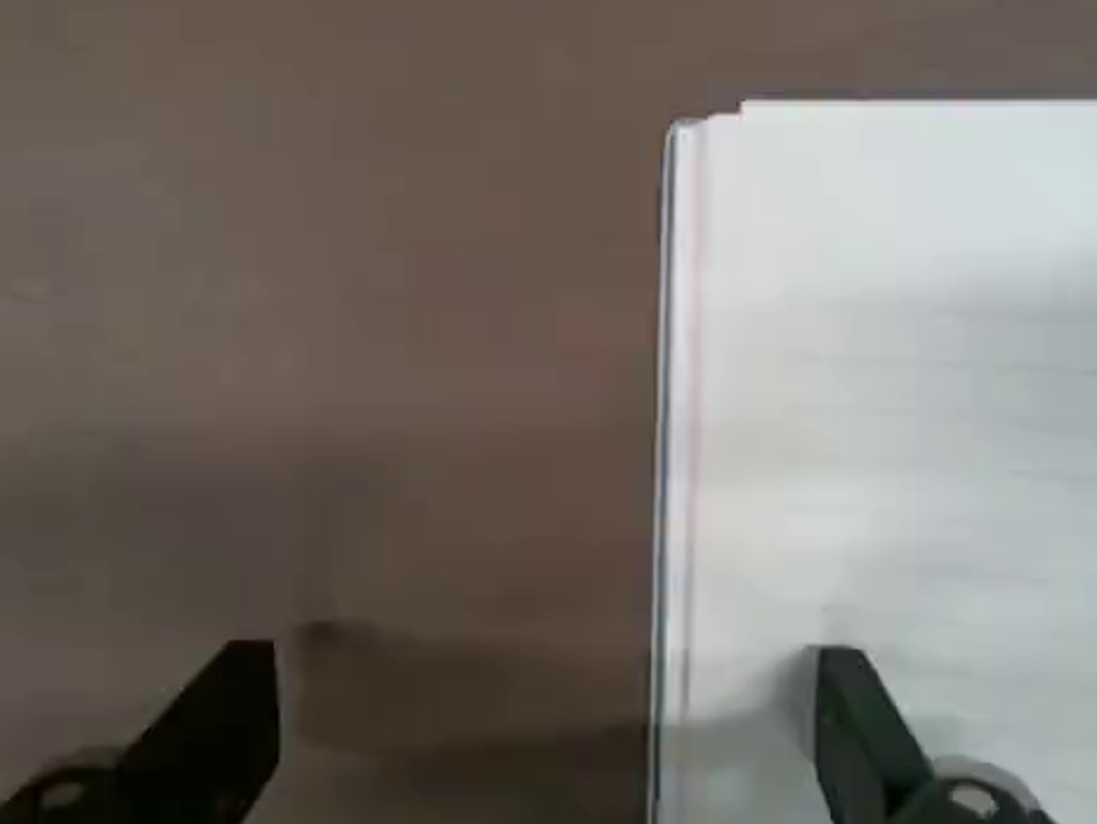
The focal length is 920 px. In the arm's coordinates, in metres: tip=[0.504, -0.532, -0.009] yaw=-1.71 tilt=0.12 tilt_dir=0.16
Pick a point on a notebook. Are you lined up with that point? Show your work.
Notebook: pixel (1006, 360)
Spot straight below the gripper: (550, 657)
Gap right in the image ≈ 0.072 m
Gap up in the image ≈ 0.050 m
Image right, in the arm's axes = (cos(yaw), sin(yaw)) = (cos(-1.71), sin(-1.71)) = (-0.139, -0.990)
Image up, in the arm's axes = (-sin(yaw), cos(yaw)) = (0.990, -0.139)
Move = gap right * image right + gap up * image up = 0.072 * (-0.139, -0.990) + 0.050 * (0.990, -0.139) = (0.039, -0.078) m
Goal = tip + move = (0.504, -0.532) + (0.039, -0.078) = (0.543, -0.610) m
Distance to move = sqrt(0.039^2 + (-0.078)^2) = 0.087 m
Lined up (within 0.02 m)? 0.087 >= 0.02, so no
